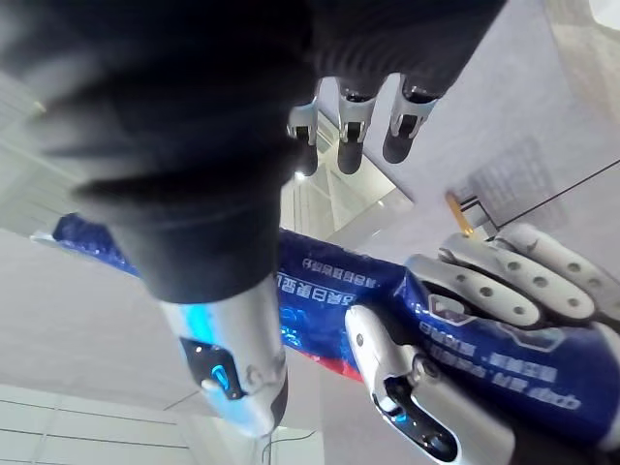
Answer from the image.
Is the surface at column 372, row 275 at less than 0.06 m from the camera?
No

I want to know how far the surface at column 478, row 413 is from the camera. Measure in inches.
Approximately 3.3 in

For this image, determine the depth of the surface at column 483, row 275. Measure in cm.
Approximately 10.9 cm

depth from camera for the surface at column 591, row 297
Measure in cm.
Approximately 9.7 cm

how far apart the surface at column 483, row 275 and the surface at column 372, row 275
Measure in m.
Approximately 0.042 m

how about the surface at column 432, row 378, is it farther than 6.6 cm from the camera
Yes

